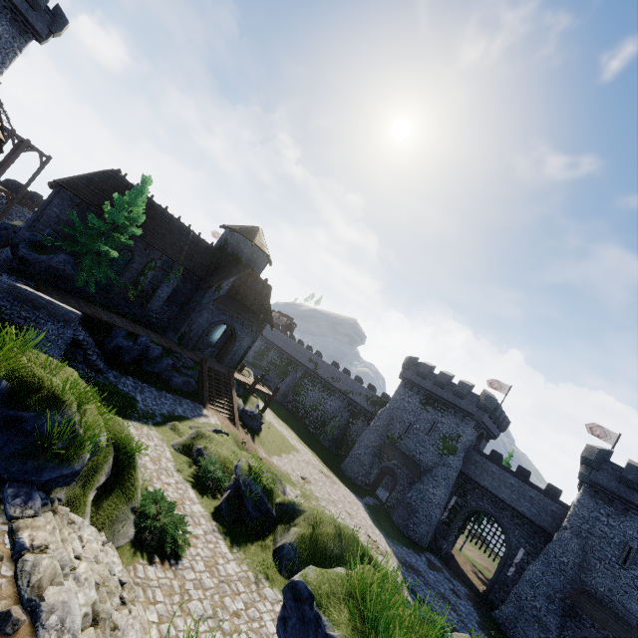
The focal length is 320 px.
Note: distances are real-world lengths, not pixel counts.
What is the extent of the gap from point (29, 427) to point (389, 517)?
36.4 m

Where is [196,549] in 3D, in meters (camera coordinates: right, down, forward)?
(-3.79, 7.16, 9.90)

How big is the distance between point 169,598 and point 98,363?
574 inches

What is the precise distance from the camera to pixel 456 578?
30.2 m

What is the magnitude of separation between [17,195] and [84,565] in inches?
1855

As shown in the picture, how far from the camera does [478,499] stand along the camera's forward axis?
113 feet

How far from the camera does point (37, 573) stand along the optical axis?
4.71 metres

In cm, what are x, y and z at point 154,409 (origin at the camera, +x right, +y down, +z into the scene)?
(-957, 523, 1850)

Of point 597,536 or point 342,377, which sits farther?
point 342,377

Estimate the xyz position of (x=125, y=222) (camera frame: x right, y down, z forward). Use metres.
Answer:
(-13.63, -6.76, 22.42)

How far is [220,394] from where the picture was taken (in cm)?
2614

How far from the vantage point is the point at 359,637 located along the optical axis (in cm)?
376

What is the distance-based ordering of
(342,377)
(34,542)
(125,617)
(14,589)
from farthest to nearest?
(342,377) → (125,617) → (34,542) → (14,589)

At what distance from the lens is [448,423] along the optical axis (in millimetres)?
36469

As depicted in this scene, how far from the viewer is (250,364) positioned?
190 ft

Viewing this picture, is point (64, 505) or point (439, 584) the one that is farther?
point (439, 584)

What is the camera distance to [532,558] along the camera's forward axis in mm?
29969

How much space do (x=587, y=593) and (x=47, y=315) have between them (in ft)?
138

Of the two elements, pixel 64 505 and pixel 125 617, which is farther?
pixel 64 505

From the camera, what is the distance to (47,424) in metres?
6.35

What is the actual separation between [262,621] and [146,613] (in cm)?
346

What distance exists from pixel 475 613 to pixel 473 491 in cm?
1122

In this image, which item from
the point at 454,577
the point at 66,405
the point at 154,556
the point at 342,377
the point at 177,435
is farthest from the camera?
the point at 342,377
